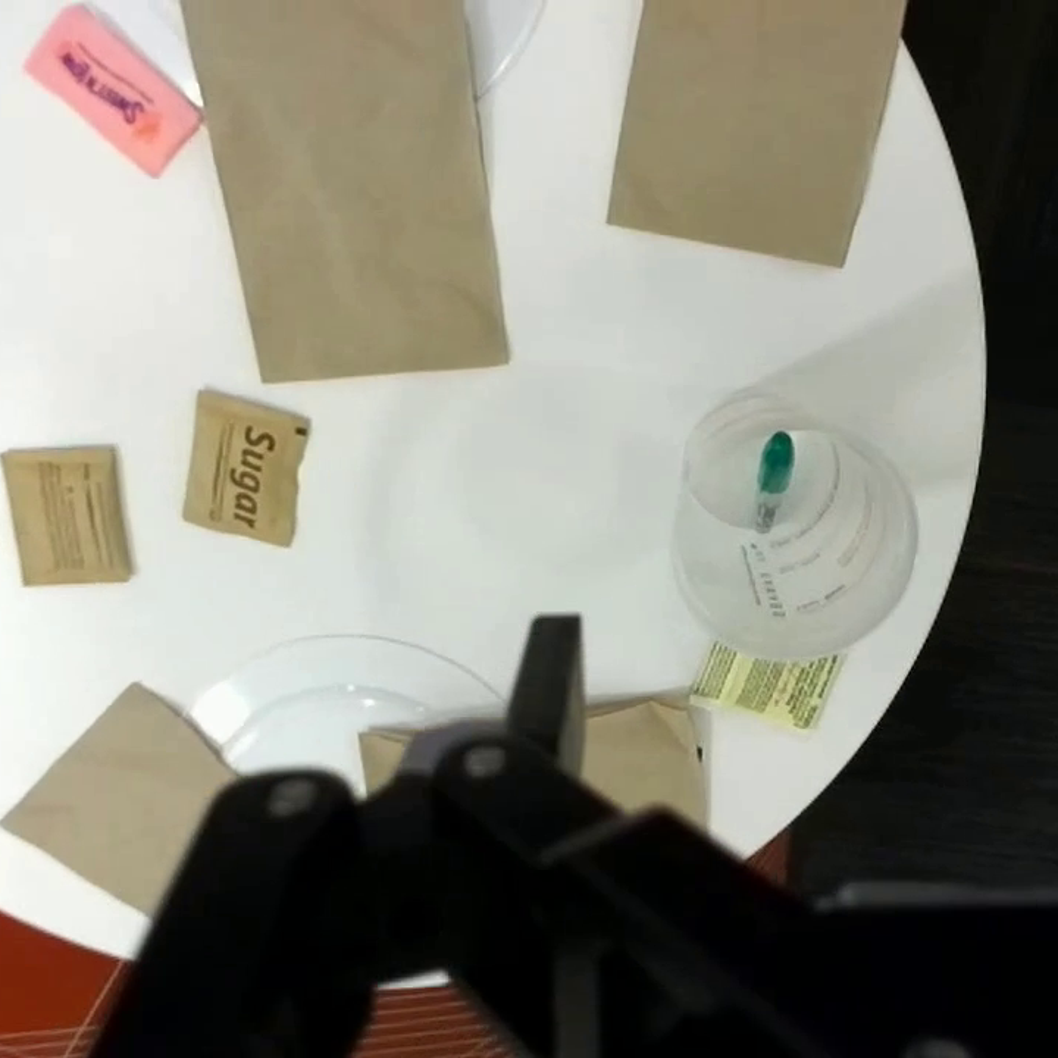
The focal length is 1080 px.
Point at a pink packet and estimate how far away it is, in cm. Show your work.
Pixel: (115, 88)
Edge pixels: (87, 119), (143, 55)
Span in pixels = √((143 - 87)² + (119 - 55)²) = 85 px
Physical span ≈ 3.4 cm
Distance = focal length · physical span / span in pixels = 1080 · 3.4 / 85 = 43.2 cm
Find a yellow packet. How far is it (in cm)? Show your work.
Pixel: (769, 685)
Edge pixels: (695, 681), (828, 694)
Span in pixels = √((828 - 695)² + (694 - 681)²) = 134 px
Physical span ≈ 6.7 cm
Distance = focal length · physical span / span in pixels = 1080 · 6.7 / 134 = 54.0 cm
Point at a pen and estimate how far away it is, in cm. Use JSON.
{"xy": [773, 463], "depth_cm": 38.5}
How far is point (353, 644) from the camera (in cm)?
51.1
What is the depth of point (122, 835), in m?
0.533
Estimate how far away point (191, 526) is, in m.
0.488
